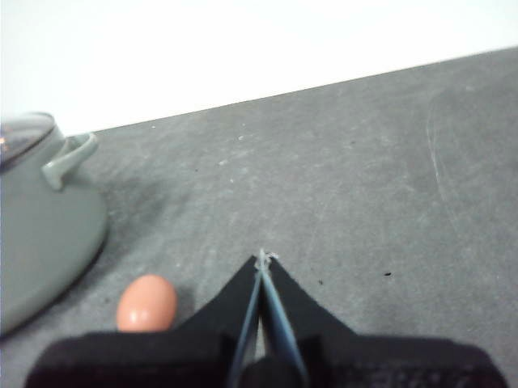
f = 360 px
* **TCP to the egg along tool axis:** 10.4 centimetres
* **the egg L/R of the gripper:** left
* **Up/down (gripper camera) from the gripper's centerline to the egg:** down
